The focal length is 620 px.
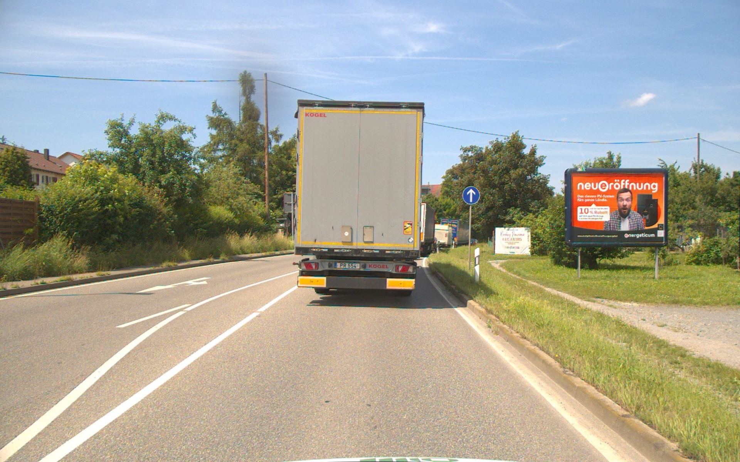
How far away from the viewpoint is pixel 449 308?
12772 millimetres

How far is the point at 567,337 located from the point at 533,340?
0.42 metres

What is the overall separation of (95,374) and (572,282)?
1829 cm

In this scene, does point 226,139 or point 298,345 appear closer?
point 298,345

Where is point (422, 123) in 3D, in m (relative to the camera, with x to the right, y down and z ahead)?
(1.06, -2.24, 14.11)

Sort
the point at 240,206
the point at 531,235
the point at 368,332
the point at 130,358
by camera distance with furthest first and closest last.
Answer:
1. the point at 531,235
2. the point at 240,206
3. the point at 368,332
4. the point at 130,358

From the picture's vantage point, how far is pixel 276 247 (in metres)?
40.6

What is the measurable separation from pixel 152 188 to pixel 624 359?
23725 millimetres

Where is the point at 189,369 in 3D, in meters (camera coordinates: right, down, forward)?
(-2.04, 1.49, 6.83)

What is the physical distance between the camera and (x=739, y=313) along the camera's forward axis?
51.8ft

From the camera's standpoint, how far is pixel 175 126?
28.2 m

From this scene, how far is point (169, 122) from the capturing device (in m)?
29.1

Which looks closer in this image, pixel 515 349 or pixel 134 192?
pixel 515 349

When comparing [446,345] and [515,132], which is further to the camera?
[515,132]

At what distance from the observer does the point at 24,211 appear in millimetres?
17717

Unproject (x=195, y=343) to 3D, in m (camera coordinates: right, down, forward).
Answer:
(-2.38, 1.47, 8.22)

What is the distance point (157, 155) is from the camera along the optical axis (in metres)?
27.3

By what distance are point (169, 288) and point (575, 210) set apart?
1522cm

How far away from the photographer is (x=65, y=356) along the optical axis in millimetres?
7332

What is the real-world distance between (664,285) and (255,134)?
39.3 meters

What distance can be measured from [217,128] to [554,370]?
49088 mm

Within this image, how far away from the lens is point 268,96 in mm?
45101

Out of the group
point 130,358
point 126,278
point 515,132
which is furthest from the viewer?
point 515,132
